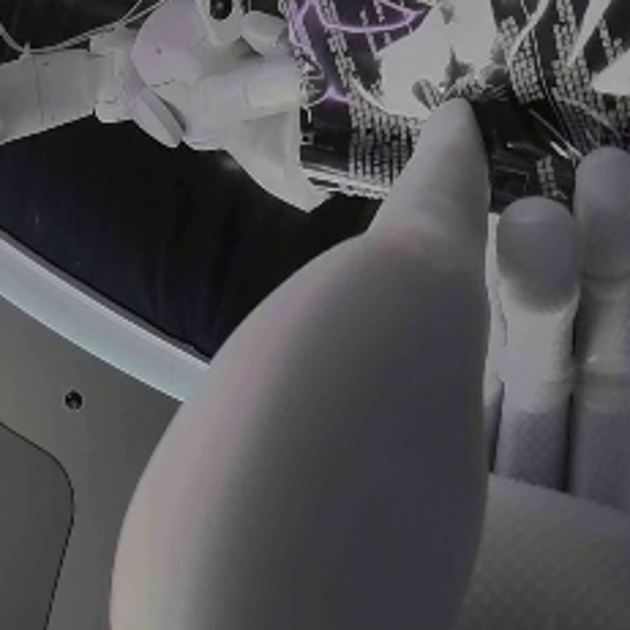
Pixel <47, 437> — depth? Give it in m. 1.314 m
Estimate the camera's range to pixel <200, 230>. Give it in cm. 157.9 cm
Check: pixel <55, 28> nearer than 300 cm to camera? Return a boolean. true
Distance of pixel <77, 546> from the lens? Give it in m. 1.275 m
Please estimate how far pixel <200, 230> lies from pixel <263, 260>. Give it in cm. 30.3 cm
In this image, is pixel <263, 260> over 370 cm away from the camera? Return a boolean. false
